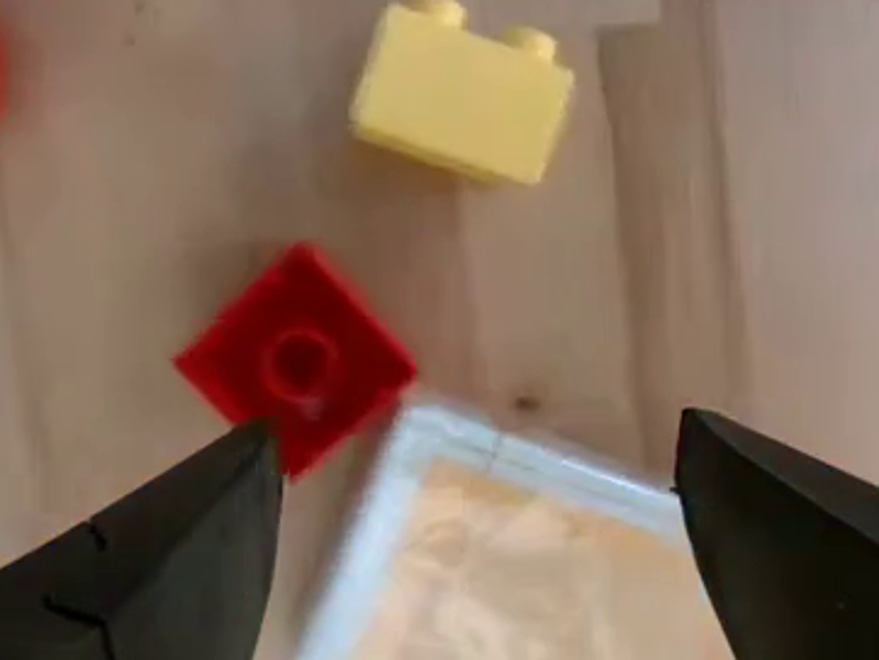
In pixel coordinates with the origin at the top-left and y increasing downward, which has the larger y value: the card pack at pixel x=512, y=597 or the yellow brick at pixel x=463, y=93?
The card pack

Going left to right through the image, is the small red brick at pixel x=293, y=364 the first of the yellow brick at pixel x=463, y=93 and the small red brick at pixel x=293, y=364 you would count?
Yes

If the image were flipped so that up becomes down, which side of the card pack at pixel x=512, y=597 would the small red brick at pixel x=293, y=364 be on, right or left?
Left

